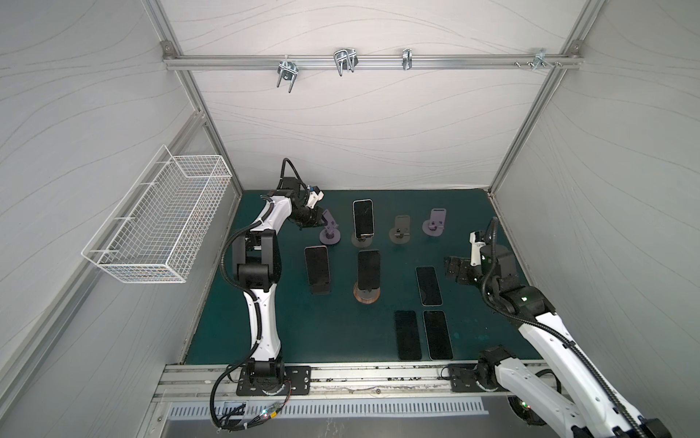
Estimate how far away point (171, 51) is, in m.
0.787
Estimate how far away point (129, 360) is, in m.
0.657
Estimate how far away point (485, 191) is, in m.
1.267
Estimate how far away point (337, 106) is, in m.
0.959
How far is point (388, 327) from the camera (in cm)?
85.4
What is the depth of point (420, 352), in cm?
80.0
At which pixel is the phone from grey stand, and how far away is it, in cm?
(436, 327), 84.2 cm
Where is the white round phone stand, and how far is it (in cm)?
(363, 241), 106.5 cm
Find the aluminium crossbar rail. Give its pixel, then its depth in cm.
(171, 62), 79.1 cm
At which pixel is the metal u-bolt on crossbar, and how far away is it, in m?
(345, 59), 0.794 m
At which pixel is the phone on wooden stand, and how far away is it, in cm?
(369, 260), 82.5 cm
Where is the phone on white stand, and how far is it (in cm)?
(362, 209), 98.0 cm
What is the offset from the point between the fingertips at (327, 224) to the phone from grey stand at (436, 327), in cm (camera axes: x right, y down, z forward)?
36.1, 32.0, -16.4
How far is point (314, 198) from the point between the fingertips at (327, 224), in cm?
11.3
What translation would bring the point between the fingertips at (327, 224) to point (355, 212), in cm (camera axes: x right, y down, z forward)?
10.3, -4.4, -2.2
